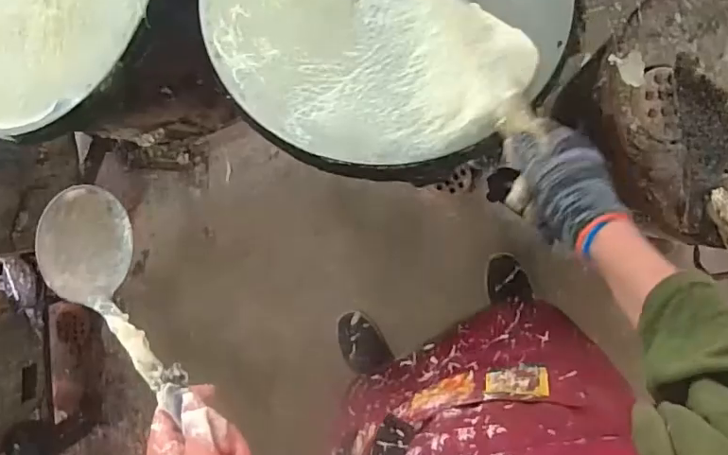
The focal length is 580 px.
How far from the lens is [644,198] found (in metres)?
0.680

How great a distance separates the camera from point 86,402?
4.835ft

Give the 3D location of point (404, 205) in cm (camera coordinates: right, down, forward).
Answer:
(9.7, -5.2, 140.0)

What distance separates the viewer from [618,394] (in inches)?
20.42

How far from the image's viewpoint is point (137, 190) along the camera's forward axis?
140.2cm

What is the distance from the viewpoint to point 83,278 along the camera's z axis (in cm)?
44.1

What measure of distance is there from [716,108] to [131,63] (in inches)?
27.99

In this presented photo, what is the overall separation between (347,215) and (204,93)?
590 mm

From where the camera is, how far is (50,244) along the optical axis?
41.6 centimetres

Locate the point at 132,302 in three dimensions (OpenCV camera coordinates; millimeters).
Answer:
(-610, 191, 1442)

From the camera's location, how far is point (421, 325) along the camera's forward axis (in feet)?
4.725

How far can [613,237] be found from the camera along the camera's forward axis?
44.4cm

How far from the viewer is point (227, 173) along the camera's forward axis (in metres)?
1.402

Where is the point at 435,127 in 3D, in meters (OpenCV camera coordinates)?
(0.070, -0.098, 0.564)
